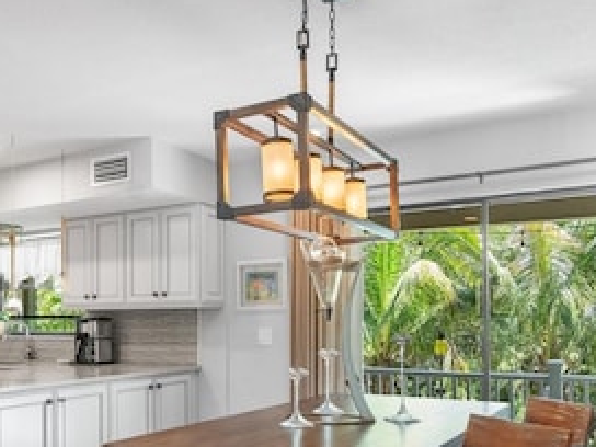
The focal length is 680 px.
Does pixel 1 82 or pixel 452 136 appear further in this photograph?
pixel 452 136

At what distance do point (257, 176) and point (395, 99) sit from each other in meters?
1.58

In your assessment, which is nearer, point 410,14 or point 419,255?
point 410,14

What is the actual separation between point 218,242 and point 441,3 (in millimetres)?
2774

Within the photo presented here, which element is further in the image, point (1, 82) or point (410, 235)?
point (410, 235)

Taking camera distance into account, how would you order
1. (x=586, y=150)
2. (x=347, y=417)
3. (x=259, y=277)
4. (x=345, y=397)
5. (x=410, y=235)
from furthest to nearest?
(x=410, y=235)
(x=259, y=277)
(x=586, y=150)
(x=345, y=397)
(x=347, y=417)

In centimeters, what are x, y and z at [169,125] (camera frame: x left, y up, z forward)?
(82, 60, 430)

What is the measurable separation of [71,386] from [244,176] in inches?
83.8

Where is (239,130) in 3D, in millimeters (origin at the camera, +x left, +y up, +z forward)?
(219, 325, 2497)

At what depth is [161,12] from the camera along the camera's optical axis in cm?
278

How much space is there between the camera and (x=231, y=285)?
516 cm

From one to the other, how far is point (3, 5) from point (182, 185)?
7.48 feet

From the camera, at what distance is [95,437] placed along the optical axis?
4143mm

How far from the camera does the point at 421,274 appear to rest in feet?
20.3

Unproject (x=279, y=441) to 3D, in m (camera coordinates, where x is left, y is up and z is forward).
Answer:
(0.06, -0.71, 2.17)

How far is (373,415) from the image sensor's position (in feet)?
9.06

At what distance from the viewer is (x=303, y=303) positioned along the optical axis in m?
4.79

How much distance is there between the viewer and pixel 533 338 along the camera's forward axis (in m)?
5.91

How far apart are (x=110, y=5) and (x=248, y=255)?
2690mm

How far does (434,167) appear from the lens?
15.4ft

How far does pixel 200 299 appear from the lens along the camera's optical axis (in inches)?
192

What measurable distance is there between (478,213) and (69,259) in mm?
3137

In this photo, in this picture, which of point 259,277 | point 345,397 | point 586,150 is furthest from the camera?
point 259,277
